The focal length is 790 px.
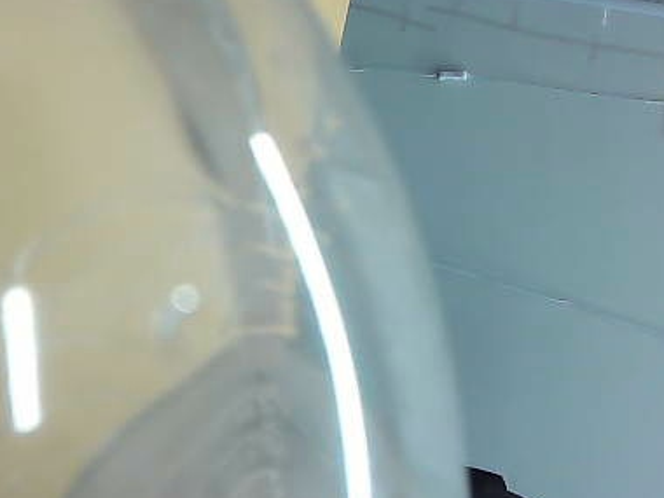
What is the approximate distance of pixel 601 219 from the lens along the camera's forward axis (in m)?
1.694

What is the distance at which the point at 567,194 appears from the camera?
1706 mm

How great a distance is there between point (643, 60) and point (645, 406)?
70.4cm

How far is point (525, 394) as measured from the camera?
1770 mm

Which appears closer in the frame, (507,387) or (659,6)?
(659,6)

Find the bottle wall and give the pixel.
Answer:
[56,205]

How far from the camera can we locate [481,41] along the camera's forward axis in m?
1.717

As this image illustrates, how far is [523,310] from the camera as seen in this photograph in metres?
1.753

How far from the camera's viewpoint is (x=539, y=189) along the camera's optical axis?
5.644 feet

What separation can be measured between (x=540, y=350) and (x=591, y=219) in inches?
11.72

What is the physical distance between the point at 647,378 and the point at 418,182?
61.0 centimetres

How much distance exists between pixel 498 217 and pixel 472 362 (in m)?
0.322

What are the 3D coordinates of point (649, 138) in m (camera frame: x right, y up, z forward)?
(0.639, 0.225, 1.650)

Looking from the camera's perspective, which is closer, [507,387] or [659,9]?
[659,9]

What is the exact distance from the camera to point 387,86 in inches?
70.12

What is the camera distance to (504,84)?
1.715 meters

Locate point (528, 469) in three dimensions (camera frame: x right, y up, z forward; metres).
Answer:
(0.416, -0.466, 1.783)
